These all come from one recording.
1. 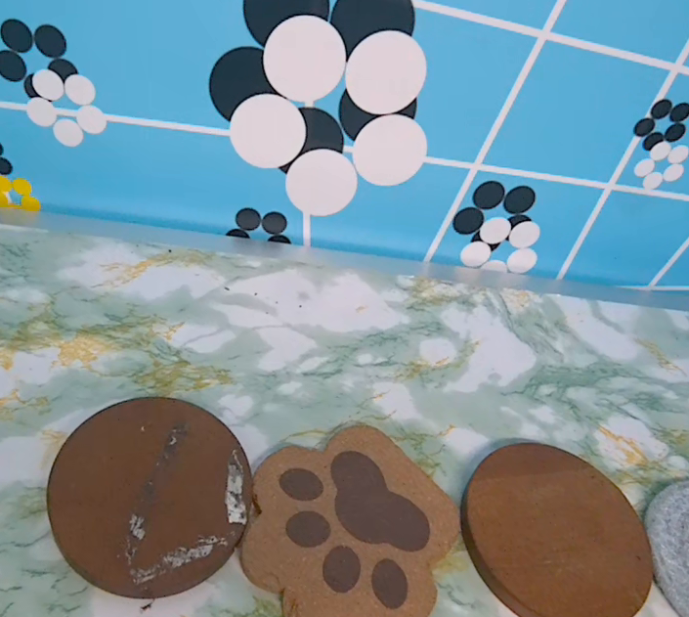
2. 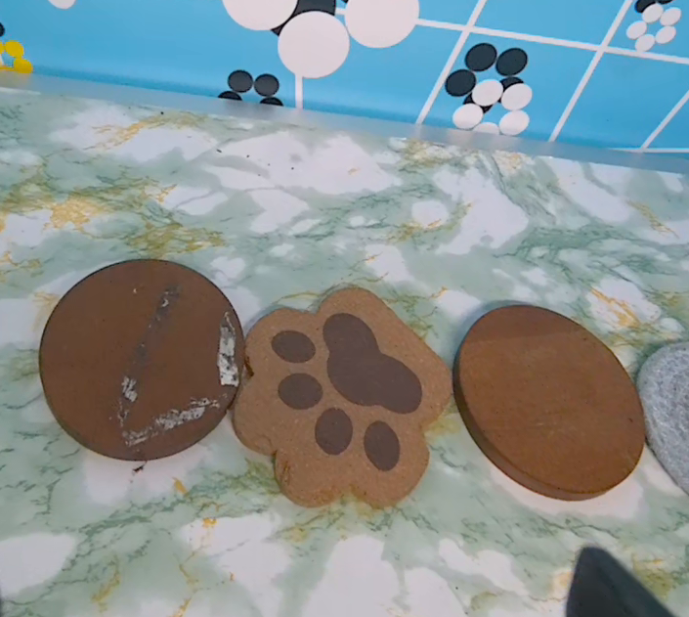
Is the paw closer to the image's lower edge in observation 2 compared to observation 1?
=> no
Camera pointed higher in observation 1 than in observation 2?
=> yes
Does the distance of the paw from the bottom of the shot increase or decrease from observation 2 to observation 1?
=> decrease
